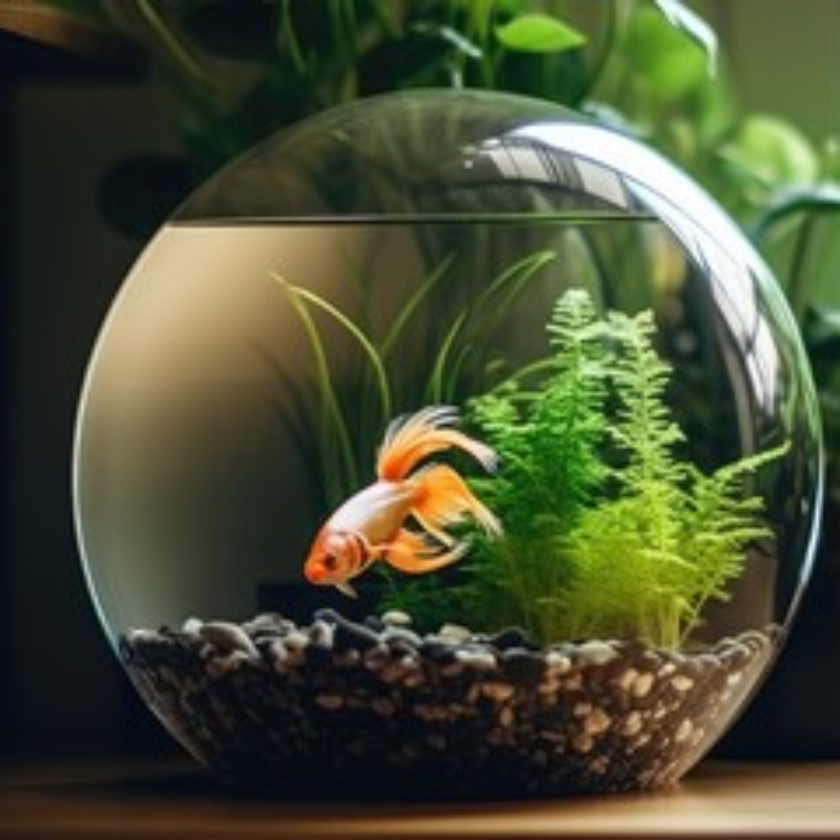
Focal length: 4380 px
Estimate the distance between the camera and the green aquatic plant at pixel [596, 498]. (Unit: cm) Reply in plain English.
172 cm or so.
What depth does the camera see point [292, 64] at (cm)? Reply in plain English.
Depth: 192 cm.
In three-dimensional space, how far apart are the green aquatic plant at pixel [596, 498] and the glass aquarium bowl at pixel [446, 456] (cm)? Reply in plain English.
Looks like 6 cm.
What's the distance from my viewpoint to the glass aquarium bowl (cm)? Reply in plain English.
172 cm from the camera.
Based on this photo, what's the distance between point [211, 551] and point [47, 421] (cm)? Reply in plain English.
Close to 32 cm.
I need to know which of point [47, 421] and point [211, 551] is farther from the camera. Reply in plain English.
Point [47, 421], I'd say.
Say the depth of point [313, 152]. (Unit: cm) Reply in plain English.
Roughly 177 cm from the viewpoint.
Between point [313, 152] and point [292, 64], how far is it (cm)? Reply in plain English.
Looks like 16 cm.
